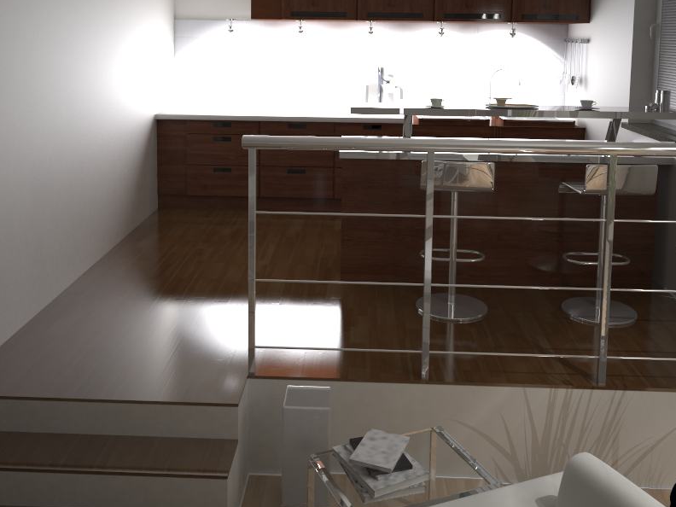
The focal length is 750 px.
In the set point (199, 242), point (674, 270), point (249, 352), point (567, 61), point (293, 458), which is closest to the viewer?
point (293, 458)

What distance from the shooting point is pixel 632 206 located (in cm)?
444

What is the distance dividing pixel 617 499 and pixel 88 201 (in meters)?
3.52

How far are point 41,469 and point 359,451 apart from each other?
1212 millimetres

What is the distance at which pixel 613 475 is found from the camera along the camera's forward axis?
2.22 meters

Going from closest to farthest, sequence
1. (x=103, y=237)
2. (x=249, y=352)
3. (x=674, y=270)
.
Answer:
(x=249, y=352), (x=674, y=270), (x=103, y=237)

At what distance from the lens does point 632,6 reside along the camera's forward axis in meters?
4.85

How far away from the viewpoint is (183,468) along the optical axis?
3.01 m

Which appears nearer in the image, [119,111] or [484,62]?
[119,111]

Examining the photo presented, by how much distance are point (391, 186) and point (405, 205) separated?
0.14m

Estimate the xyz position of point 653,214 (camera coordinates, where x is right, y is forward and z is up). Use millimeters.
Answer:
(1850, 4449, 231)

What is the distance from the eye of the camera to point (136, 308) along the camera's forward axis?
4.13m

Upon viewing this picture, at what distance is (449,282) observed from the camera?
4177mm

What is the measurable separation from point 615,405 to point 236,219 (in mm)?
3380

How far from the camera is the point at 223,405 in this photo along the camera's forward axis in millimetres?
3172

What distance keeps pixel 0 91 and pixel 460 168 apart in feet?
7.38

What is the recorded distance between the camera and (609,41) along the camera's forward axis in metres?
5.31

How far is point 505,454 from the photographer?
3.47 m

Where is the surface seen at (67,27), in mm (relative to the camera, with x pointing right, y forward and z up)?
(-1543, 4072, 1266)

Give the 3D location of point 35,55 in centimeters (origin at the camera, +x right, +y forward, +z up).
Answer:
(-156, 370, 100)

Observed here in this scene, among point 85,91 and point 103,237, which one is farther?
point 103,237

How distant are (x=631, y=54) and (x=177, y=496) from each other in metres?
3.90

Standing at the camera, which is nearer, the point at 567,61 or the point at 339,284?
the point at 339,284
